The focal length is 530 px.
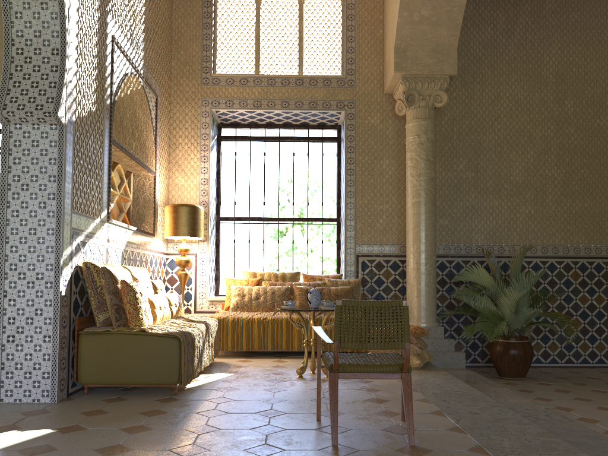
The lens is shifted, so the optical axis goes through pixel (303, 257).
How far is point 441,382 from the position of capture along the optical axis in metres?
7.20

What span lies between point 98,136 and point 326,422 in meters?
4.76

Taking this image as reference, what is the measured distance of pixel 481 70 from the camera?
11.2 metres

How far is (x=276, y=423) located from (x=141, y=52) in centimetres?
682

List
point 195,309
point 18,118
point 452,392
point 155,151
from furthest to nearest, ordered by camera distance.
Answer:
point 195,309 → point 155,151 → point 452,392 → point 18,118

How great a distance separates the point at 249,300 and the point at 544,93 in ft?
24.9

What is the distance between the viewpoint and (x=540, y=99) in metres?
11.2

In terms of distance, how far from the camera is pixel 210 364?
858 cm

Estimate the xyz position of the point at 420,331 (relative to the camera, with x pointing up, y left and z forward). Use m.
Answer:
(-1.23, -1.94, 8.77)

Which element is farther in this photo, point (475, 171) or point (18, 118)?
point (475, 171)

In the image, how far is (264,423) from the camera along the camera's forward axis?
501 cm

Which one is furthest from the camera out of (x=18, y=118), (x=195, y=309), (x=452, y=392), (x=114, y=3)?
(x=195, y=309)

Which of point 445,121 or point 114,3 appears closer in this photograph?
point 114,3

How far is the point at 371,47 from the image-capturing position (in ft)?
36.6

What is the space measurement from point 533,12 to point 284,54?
5.40 meters

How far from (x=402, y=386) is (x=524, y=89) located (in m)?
8.93

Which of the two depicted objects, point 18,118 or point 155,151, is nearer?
point 18,118

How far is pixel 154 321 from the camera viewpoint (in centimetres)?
698

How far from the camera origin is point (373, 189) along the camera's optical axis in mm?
11003

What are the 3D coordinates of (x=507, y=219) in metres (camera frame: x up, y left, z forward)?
(0.80, -4.26, 11.02)

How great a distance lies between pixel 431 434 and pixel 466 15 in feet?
31.8

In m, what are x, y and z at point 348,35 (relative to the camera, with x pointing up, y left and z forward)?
(4.71, -0.94, 11.15)

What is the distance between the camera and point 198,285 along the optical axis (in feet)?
35.5
